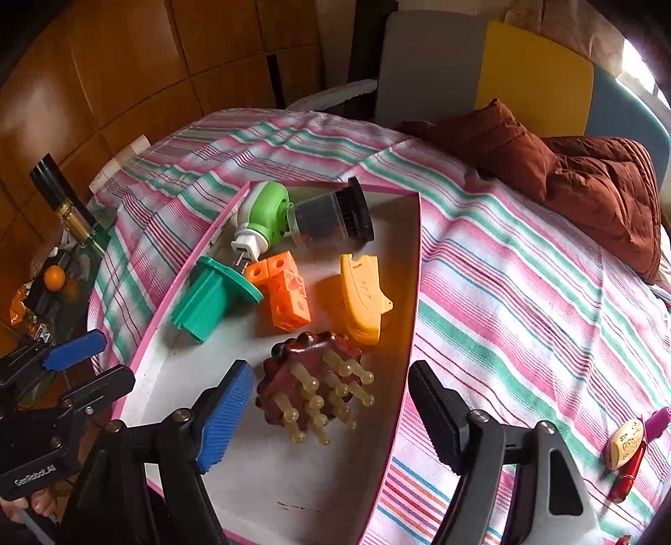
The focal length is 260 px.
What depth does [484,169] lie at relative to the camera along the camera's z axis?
0.282 m

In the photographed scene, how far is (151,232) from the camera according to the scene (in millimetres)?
275

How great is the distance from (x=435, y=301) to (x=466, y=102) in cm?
80.0

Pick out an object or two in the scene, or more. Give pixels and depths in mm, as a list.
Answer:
- tray (260, 469): 130 mm
- brown massager (310, 377): 110 mm

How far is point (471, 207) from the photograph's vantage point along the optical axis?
242 mm

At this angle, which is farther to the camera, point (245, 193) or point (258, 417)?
point (245, 193)

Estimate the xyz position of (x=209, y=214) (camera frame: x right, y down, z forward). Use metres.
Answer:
(-0.150, -0.098, 0.286)

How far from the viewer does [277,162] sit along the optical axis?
0.333 m

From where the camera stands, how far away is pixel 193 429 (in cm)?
6.5

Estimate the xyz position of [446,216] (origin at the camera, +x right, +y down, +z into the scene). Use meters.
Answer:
(0.126, -0.082, 0.248)

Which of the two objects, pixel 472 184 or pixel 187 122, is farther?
pixel 187 122

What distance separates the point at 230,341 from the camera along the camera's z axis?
0.182 meters

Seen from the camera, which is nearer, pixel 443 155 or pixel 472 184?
pixel 472 184

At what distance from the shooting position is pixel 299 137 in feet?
1.222

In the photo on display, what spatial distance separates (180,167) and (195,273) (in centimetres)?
32.8

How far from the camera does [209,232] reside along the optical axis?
21.4 centimetres

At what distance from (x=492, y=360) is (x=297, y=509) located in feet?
0.537

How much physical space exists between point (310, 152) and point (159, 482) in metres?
0.424
